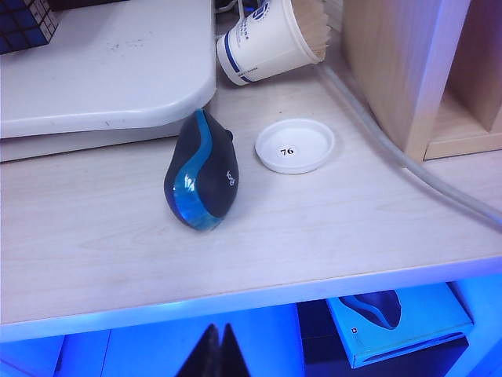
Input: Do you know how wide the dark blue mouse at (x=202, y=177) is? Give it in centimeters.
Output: 4.8 cm.
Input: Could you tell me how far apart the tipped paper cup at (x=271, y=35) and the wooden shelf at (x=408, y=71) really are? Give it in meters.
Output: 0.137 m.
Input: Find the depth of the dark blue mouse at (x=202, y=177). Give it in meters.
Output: 0.229 m.
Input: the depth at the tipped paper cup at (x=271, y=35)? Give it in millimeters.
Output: 326 mm.
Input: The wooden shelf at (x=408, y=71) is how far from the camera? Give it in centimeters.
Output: 24.1 cm.
